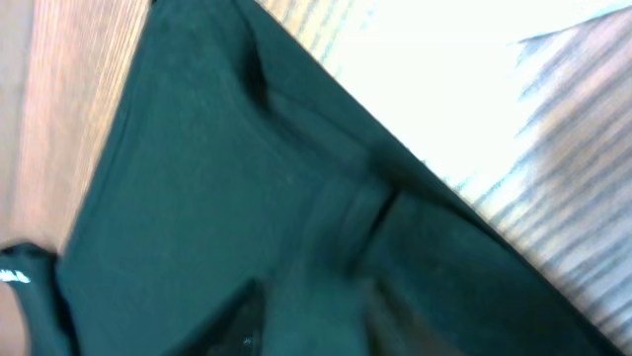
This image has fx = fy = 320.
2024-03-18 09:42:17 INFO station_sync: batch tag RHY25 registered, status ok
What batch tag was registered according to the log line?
The registered batch tag is RHY25.
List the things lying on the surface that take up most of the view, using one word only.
Cloth
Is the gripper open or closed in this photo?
It can't be clearly seen.
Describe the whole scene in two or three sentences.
A dark, teal-black piece of fabric with some folds lies across a light brown wood-grain surface. Bright glare washes out part of the surface at the upper right, and a small dark item with a pale mark sits at the left edge. The lower part of the picture is blurry.
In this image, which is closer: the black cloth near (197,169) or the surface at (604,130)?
The surface at (604,130)
